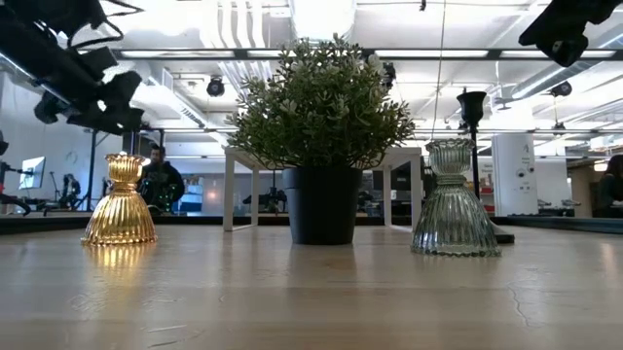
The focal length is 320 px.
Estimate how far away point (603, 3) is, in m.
0.394
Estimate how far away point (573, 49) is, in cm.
46.3
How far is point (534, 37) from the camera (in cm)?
40.8
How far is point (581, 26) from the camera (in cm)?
40.5
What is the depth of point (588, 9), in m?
0.377
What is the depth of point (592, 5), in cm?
37.3
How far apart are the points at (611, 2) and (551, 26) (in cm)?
7.2
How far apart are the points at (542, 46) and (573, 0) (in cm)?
11.1
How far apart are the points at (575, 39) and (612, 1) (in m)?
0.049
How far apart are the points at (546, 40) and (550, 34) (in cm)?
0.7
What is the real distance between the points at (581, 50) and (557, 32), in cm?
7.4
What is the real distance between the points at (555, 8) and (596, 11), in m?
0.061
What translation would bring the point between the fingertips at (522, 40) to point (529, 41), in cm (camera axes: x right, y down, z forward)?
0.7, 0.2, -0.2
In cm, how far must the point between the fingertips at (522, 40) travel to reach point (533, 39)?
1.3
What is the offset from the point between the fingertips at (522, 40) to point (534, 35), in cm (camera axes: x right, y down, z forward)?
0.8, -0.1, -1.2
